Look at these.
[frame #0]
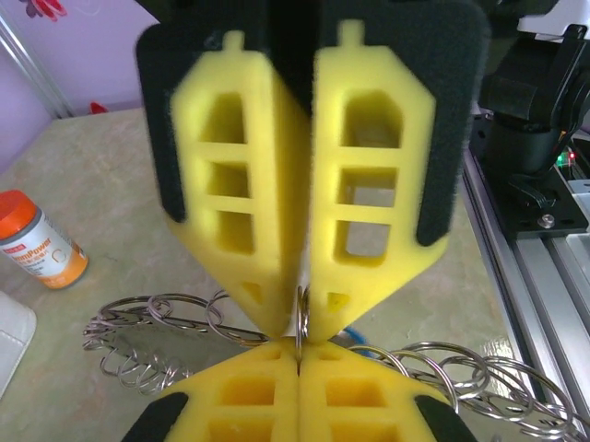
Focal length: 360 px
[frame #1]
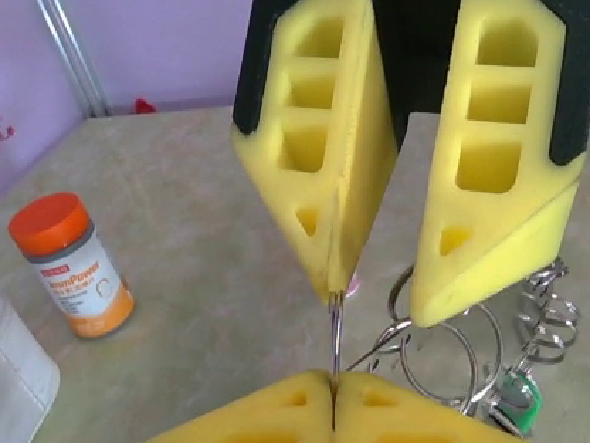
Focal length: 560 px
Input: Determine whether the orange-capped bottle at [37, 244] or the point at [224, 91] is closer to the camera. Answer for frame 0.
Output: the point at [224, 91]
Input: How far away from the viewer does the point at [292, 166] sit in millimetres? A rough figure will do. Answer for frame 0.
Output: 81 mm
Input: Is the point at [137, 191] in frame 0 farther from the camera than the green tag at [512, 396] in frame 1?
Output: yep
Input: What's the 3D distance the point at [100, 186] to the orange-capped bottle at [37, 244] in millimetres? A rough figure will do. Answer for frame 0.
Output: 190 mm
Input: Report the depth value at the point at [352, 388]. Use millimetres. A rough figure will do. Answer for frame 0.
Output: 72 mm
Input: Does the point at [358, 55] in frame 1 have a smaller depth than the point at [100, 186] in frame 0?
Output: yep
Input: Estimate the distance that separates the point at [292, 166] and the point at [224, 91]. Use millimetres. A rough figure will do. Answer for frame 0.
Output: 22 mm
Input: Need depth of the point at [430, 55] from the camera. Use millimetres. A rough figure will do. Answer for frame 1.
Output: 148 mm
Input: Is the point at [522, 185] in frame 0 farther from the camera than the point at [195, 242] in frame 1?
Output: nope
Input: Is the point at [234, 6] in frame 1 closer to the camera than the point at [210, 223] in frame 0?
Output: nope
